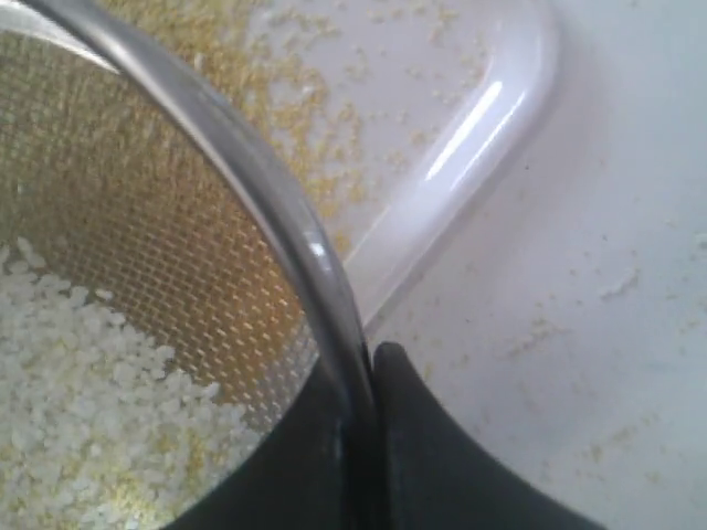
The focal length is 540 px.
Input: closest to cam between point <340, 434> and point <234, 63>?
1) point <234, 63>
2) point <340, 434>
Output: 2
Input: Work out how far point <492, 426> is from the camera's viewpoint.
1) 120 millimeters
2) 75 millimeters
3) 194 millimeters
Output: 3
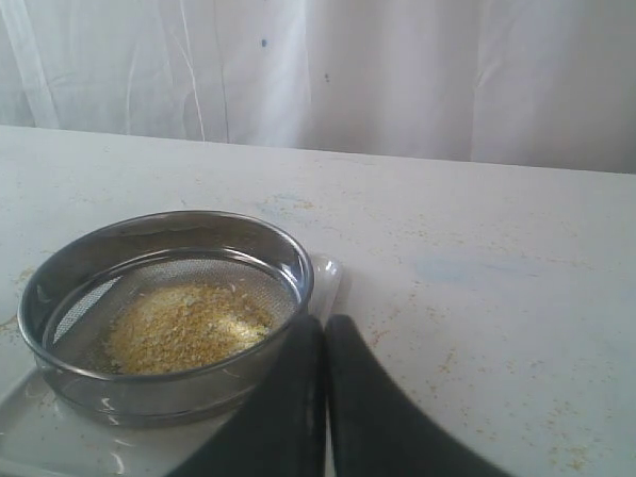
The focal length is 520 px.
Input: closest to cam between point <367, 166> and point <272, 308>?
1) point <367, 166>
2) point <272, 308>
Output: 2
Input: Work out how far point <501, 115> is from the camera's viewpoint.
1) 733 millimeters
2) 504 millimeters
Output: 1
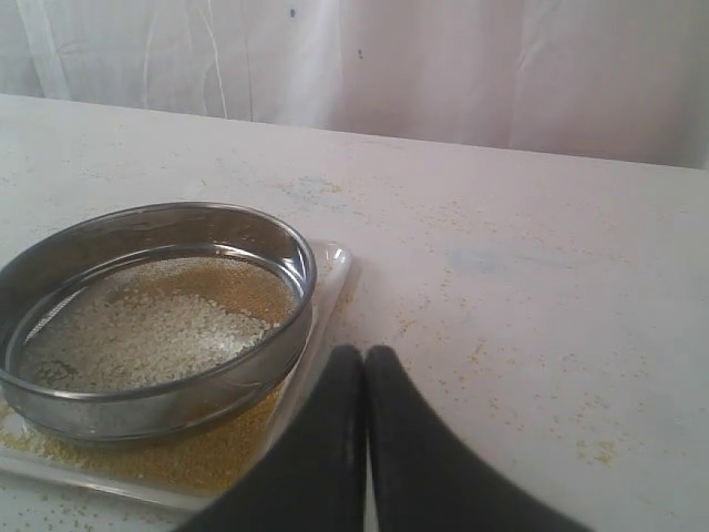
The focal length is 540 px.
Input: closest to cam between point <546, 128> and point <396, 495>?
1) point <546, 128>
2) point <396, 495>
Output: 2
Input: Work out how far point <310, 225> is from the camera's viewpoint.
1) 1062 millimeters
2) 265 millimeters
3) 530 millimeters
4) 2126 millimeters
Output: 3
